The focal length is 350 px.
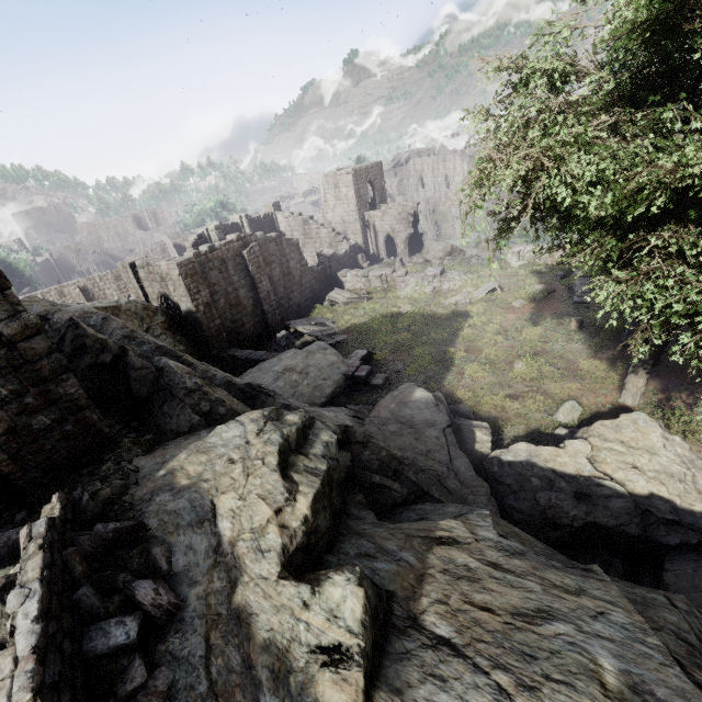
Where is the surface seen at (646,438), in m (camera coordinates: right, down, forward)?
(7.09, 2.09, 8.42)

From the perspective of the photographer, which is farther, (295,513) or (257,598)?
(295,513)

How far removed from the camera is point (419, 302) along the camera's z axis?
25297 mm

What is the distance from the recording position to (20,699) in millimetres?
2273

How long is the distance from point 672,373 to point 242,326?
2254 cm

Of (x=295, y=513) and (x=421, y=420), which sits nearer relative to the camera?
(x=295, y=513)

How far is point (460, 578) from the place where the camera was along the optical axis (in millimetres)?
4012

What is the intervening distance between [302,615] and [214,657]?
827 mm

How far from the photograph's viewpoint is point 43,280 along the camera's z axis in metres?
75.8

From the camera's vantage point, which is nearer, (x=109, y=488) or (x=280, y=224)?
(x=109, y=488)

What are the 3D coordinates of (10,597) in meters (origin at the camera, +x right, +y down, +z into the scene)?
(-2.78, 2.01, 2.86)

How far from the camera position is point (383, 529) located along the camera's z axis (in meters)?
5.14

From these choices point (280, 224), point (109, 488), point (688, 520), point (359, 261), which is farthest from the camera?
point (280, 224)

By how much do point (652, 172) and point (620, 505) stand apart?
22.1ft

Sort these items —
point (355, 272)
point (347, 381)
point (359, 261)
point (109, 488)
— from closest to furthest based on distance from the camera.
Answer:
point (109, 488)
point (347, 381)
point (355, 272)
point (359, 261)

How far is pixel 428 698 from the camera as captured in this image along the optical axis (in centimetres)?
275

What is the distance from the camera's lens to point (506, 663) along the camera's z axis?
2.95m

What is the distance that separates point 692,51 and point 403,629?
1094 cm

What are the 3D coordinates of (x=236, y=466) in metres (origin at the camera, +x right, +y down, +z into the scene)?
(-1.65, 1.67, 5.06)

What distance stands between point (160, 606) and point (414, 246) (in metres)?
41.6

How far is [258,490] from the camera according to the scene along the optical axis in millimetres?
4652

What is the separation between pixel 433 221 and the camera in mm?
67000

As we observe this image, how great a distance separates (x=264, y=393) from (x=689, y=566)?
31.6 ft
